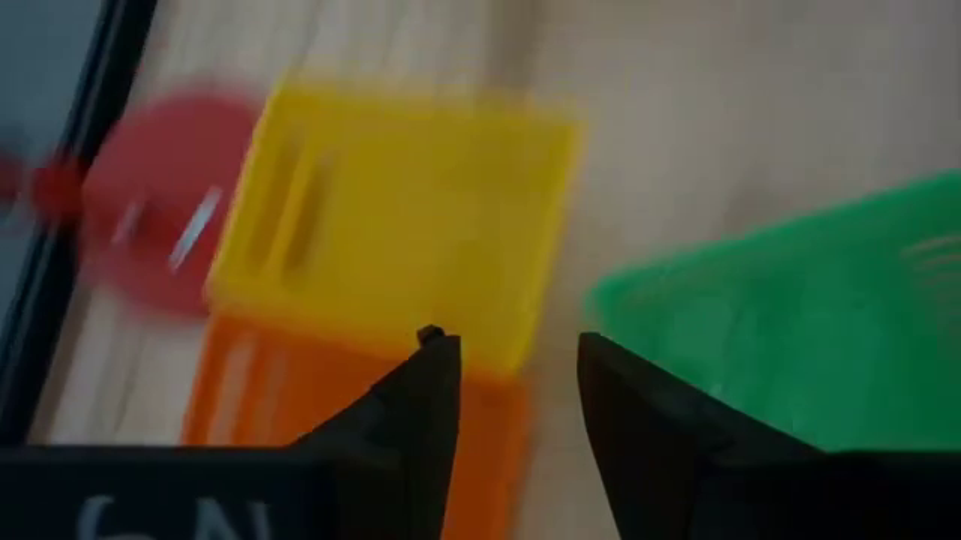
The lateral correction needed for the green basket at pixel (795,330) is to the right.
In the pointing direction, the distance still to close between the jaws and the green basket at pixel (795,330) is 11 cm.
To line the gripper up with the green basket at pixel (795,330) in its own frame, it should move 13 cm to the right and 5 cm down.
